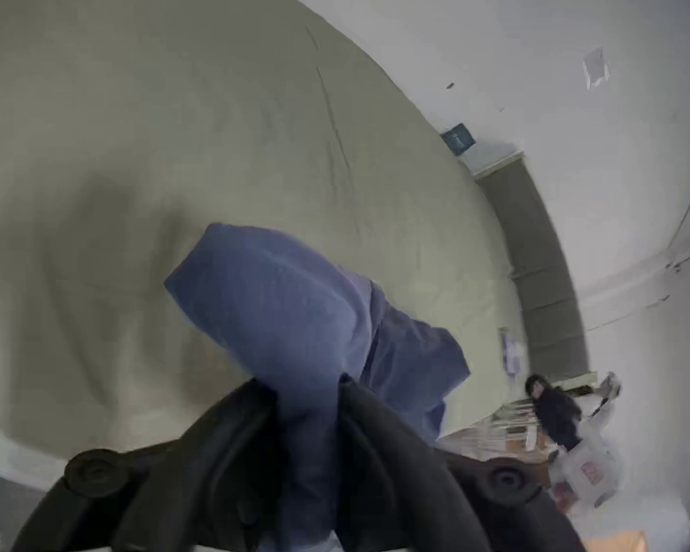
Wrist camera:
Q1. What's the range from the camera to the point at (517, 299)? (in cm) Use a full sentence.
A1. From the lens, the point at (517, 299) is about 107.8 cm away.

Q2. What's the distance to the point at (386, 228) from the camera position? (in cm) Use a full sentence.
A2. Seen from the camera, the point at (386, 228) lies at a depth of 44.2 cm.

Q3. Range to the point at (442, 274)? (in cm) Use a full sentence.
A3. Relative to the camera, the point at (442, 274) sits at a depth of 56.8 cm.

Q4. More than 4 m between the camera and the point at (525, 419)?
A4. Nope

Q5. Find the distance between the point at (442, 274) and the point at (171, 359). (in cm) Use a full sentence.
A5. The distance separating the point at (442, 274) and the point at (171, 359) is roughly 52.3 cm.

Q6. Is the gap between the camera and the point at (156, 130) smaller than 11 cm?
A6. Nope

